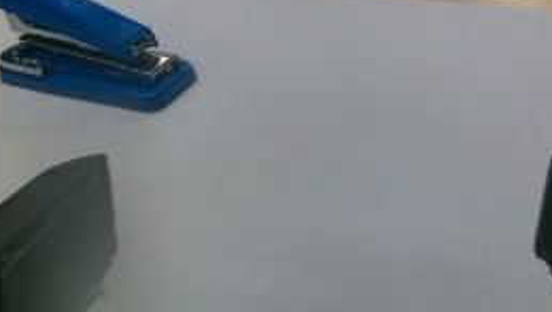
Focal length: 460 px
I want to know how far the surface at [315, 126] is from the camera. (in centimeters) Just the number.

25.0

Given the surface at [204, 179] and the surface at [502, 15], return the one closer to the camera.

surface at [204, 179]

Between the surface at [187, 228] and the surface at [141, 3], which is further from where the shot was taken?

surface at [141, 3]

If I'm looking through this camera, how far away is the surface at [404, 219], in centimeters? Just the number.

19.4

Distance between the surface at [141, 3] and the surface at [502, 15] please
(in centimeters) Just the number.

30.3

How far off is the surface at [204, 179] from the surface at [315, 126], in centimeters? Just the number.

6.8

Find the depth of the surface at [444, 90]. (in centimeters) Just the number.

27.0

